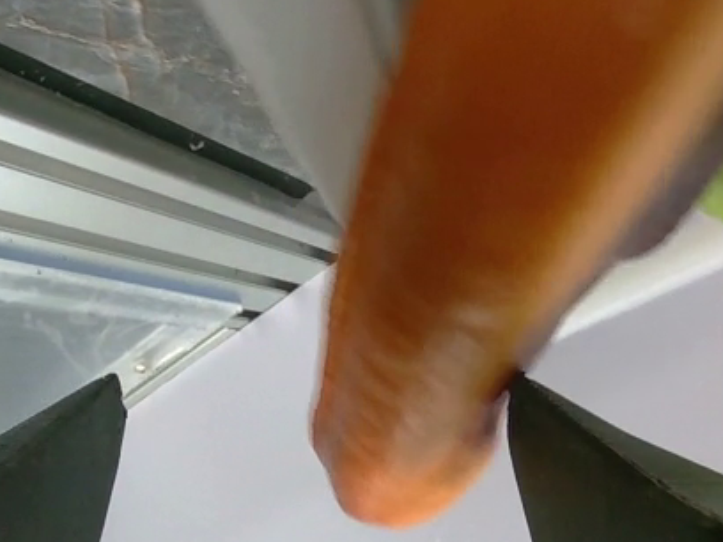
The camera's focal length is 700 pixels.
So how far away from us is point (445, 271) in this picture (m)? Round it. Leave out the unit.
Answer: 0.08
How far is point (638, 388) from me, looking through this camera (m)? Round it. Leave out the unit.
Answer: 0.28
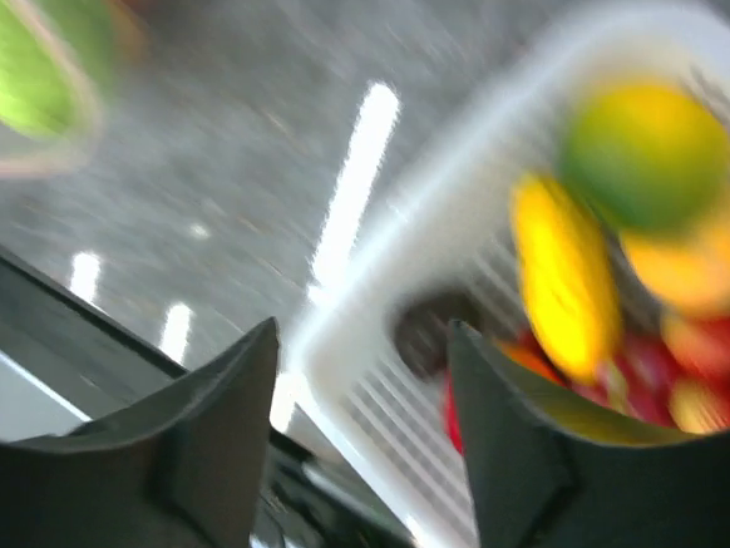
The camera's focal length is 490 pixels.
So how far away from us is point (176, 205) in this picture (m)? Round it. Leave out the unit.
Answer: 0.43
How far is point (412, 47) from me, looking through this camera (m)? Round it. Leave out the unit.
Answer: 0.32
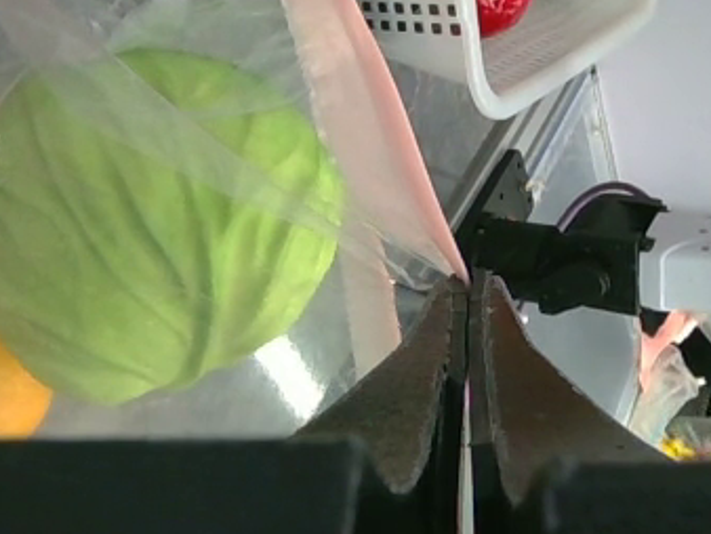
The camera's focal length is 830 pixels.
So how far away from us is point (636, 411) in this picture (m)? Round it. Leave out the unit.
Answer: 1.14
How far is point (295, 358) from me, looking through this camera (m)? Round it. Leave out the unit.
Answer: 0.50
